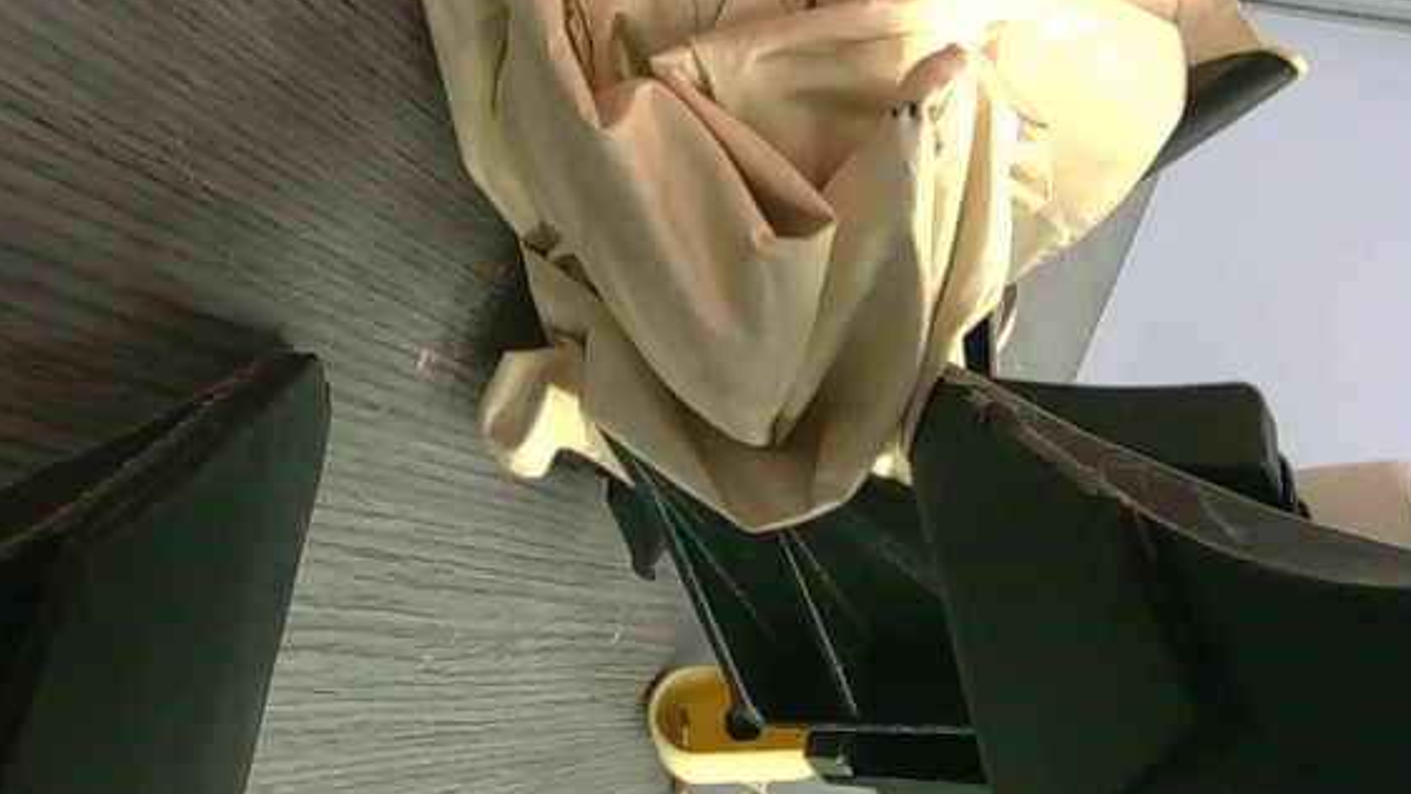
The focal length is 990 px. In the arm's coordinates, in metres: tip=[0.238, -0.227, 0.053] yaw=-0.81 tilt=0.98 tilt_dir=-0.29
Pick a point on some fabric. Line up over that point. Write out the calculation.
Fabric: at (777, 149)
Spot straight below the gripper: (431, 309)
Error right in the image ≈ 0.015 m
Error up in the image ≈ 0.036 m
Image right, in the arm's axes = (cos(yaw), sin(yaw)) = (cos(-0.81), sin(-0.81)) = (0.689, -0.724)
Image up, in the arm's axes = (-sin(yaw), cos(yaw)) = (0.724, 0.689)
Move = error right · image right + error up · image up = 0.015 · (0.689, -0.724) + 0.036 · (0.724, 0.689) = (0.036, 0.014) m
New position = tip + move = (0.238, -0.227) + (0.036, 0.014) = (0.274, -0.213) m
Distance to move = √(0.036² + 0.014²) = 0.039 m
Lined up before moving (within 0.02 m)? 0.039 ≥ 0.02, so no
